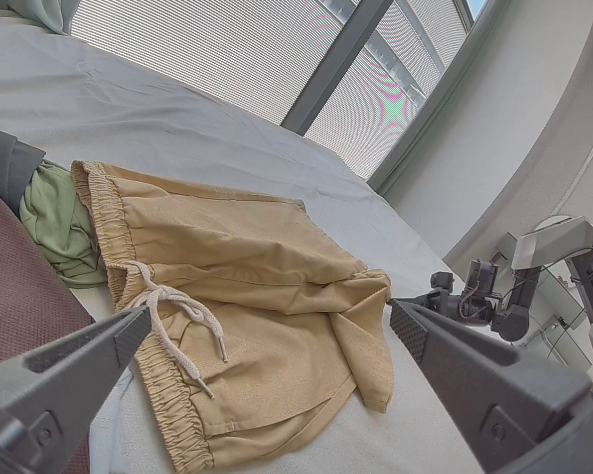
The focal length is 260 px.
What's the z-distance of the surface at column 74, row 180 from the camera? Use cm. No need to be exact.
That's 21 centimetres.
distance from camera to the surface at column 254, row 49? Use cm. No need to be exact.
Its depth is about 105 centimetres.
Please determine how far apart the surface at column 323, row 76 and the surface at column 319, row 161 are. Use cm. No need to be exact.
I get 59 centimetres.
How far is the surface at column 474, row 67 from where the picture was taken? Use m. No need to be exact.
The camera is 1.63 metres from the surface at column 474, row 67.
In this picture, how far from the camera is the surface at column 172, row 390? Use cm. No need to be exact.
18 centimetres or so.
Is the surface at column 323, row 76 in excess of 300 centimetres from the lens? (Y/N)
N.
